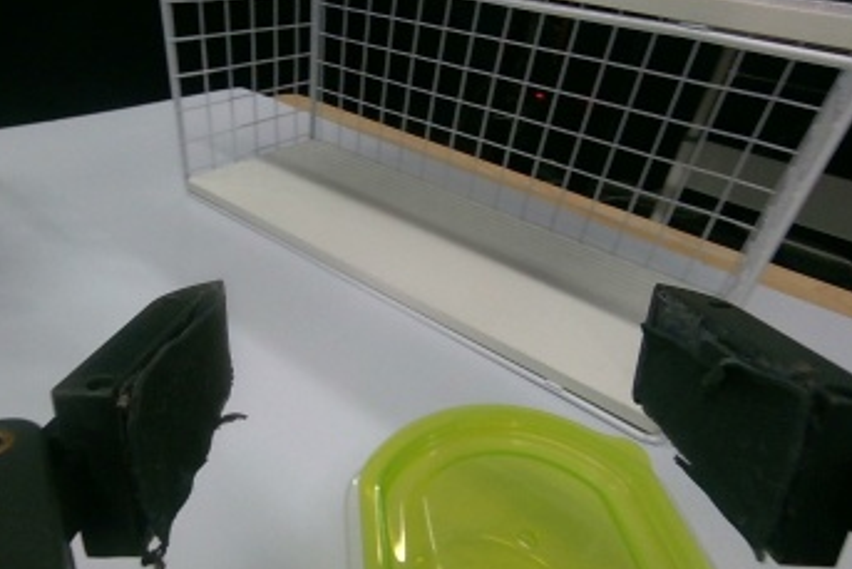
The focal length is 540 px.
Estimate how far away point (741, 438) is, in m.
0.07
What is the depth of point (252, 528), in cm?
22.3
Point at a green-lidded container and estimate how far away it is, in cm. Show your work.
Position in the image: (525, 508)
Edge pixels: (358, 496), (666, 496)
Size in the image = 666 − 358 = 308 px
Real size ≈ 10.3 cm
Distance = focal length × real size / size in the image = 540 × 10.3 / 308 = 18.1 cm
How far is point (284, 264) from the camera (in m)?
0.39
